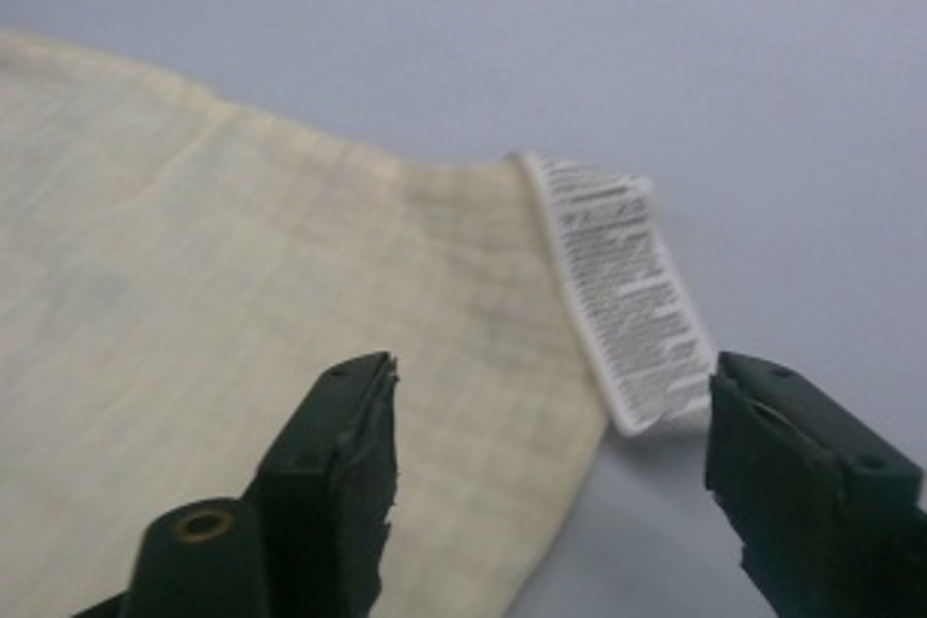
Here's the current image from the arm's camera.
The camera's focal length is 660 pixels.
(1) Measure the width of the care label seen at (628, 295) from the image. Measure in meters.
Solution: 0.032 m
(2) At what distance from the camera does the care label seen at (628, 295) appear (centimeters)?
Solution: 17.0 cm
